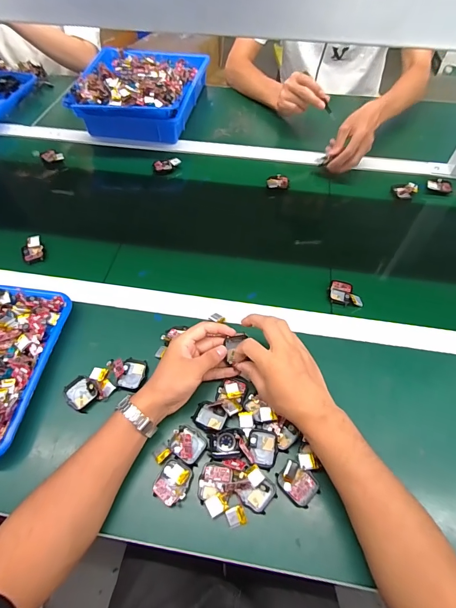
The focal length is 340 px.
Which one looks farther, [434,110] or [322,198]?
[322,198]

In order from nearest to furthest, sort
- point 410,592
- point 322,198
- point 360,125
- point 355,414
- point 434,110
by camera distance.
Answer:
point 410,592, point 355,414, point 360,125, point 434,110, point 322,198

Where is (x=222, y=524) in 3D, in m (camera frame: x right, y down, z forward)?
(-0.006, 0.255, 0.397)

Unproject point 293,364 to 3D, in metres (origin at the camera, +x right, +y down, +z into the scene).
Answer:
(0.076, 0.070, 0.401)

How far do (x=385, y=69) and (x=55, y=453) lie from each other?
1.215 meters

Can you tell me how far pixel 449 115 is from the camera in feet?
2.412

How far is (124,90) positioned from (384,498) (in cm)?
83.2

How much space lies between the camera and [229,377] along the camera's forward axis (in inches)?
18.59

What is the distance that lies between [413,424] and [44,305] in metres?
0.552

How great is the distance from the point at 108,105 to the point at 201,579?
2.865 ft

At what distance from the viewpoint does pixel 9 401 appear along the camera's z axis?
0.442 metres

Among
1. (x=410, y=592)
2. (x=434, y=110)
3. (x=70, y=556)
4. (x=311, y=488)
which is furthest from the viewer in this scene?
(x=434, y=110)

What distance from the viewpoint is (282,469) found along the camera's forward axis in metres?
0.420

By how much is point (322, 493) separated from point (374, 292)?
0.903 metres

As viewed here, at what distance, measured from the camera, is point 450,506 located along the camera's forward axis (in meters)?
0.401

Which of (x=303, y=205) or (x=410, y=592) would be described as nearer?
(x=410, y=592)

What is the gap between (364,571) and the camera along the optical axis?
357 millimetres

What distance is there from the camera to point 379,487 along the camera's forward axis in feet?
1.136

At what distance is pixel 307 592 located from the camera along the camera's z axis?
0.519 meters

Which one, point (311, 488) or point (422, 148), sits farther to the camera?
point (422, 148)

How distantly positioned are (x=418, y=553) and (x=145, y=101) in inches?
32.68

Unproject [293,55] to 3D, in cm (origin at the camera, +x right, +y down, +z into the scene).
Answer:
(17.8, -67.3, 92.9)

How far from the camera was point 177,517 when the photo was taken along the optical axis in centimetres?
40.1
